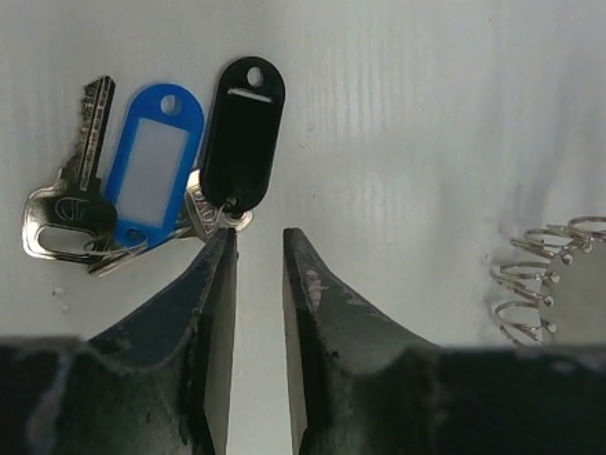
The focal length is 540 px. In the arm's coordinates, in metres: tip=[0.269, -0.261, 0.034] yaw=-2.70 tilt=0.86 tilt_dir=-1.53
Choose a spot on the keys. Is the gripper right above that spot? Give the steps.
Keys: at (154, 179)
Going straight down, the gripper lands at: (229, 226)
Offset right in the image ≈ -0.023 m
Offset up in the image ≈ 0.016 m
Image right, in the arm's axes = (cos(yaw), sin(yaw)) = (cos(-2.70), sin(-2.70)) = (-0.904, -0.427)
Image up, in the arm's axes = (-sin(yaw), cos(yaw)) = (0.427, -0.904)
Move = offset right × image right + offset up × image up = -0.023 × (-0.904, -0.427) + 0.016 × (0.427, -0.904) = (0.028, -0.005) m
Target = tip + move = (0.269, -0.261) + (0.028, -0.005) = (0.297, -0.266) m
Length of the move = √(0.028² + (-0.005)²) = 0.028 m
Lined up (within 0.02 m)? 0.028 ≥ 0.02, so no
